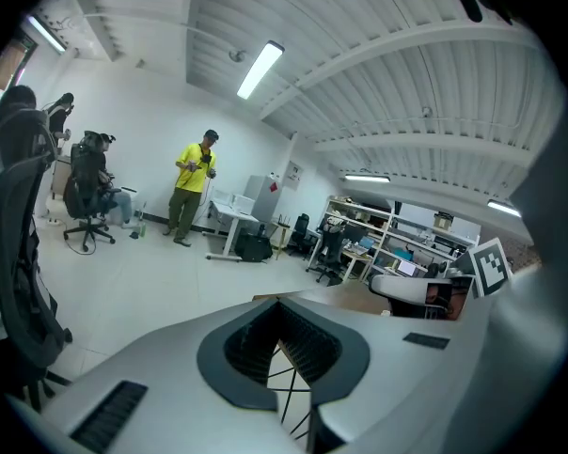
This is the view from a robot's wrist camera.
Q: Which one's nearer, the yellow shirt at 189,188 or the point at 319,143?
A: the yellow shirt at 189,188
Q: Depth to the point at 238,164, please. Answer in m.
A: 2.639 metres
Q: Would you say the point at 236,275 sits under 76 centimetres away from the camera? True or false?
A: false
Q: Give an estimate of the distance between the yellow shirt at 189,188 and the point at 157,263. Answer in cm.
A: 109.0 centimetres
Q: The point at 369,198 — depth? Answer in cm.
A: 433.9 centimetres
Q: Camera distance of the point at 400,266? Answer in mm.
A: 2301 millimetres
